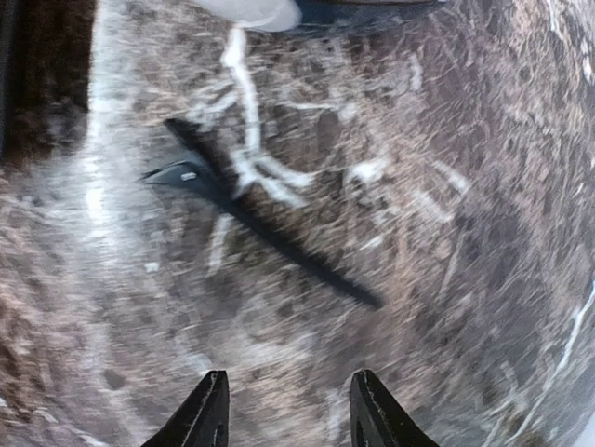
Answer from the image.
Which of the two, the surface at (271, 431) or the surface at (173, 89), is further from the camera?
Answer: the surface at (271, 431)
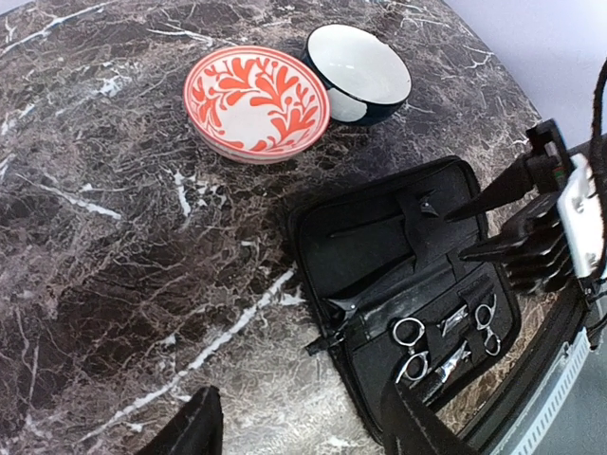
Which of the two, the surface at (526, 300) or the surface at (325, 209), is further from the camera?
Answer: the surface at (526, 300)
